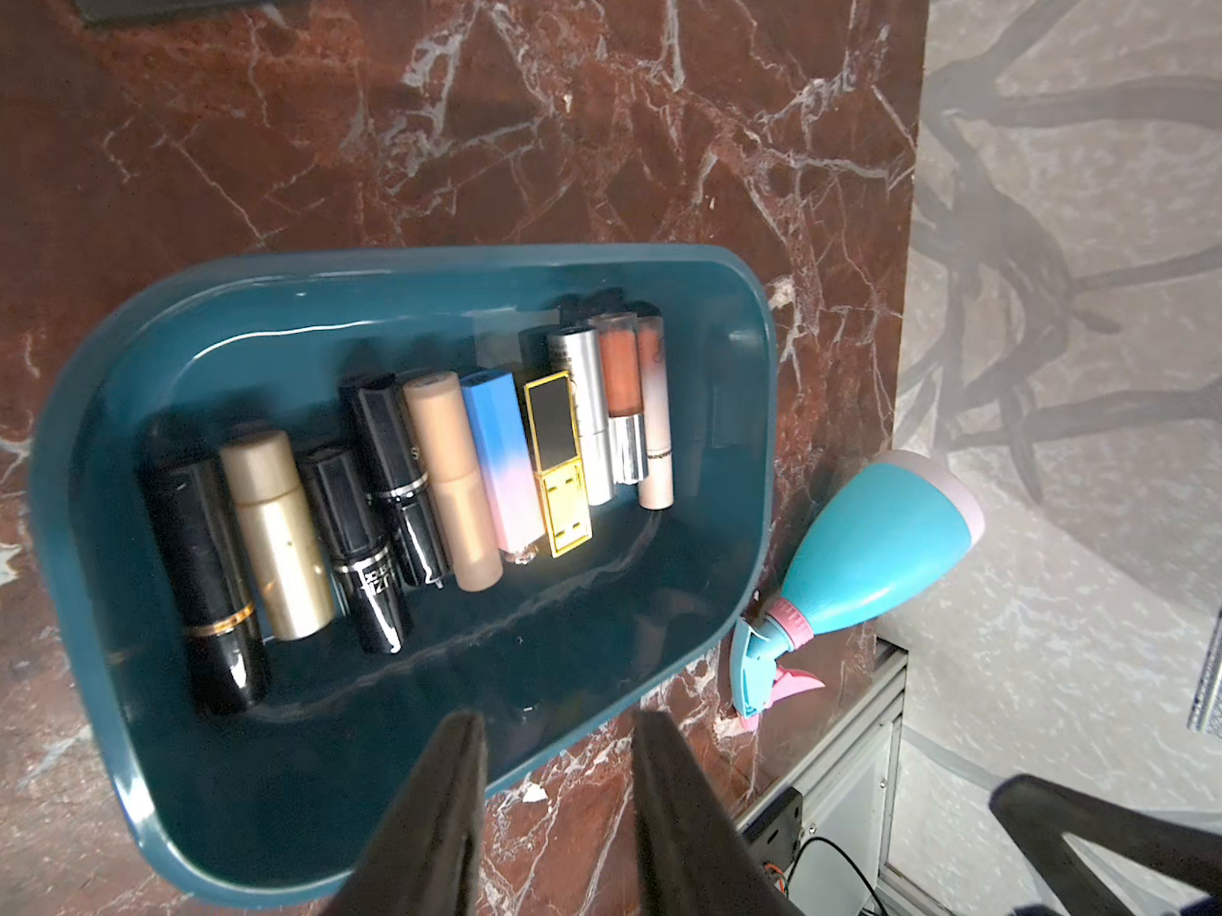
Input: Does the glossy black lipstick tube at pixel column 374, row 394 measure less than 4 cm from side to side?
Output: yes
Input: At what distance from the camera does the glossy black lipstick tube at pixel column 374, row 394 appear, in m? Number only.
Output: 0.181
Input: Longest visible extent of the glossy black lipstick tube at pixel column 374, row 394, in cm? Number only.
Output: 7.7
